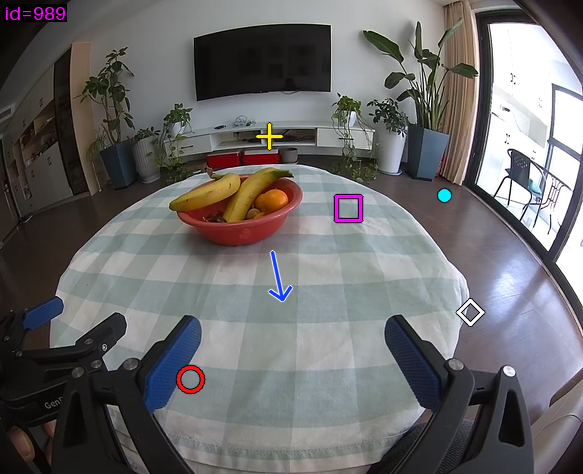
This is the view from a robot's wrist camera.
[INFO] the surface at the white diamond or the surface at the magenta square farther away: The surface at the white diamond.
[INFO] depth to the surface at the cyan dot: 172 cm.
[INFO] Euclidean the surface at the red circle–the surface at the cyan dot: 228 cm.
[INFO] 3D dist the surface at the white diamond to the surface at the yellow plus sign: 219 cm.
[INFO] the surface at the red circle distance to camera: 17 cm.
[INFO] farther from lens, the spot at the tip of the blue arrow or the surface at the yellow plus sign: The surface at the yellow plus sign.
